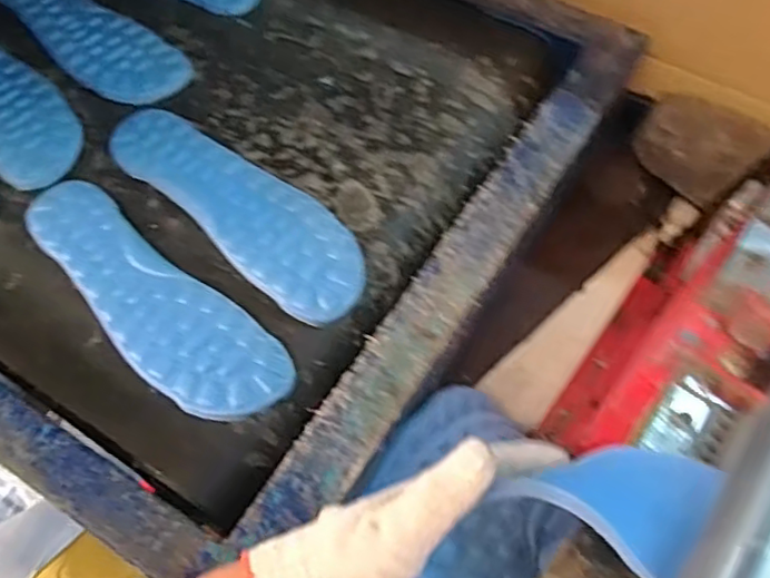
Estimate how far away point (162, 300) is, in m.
0.495
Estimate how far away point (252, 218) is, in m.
0.526
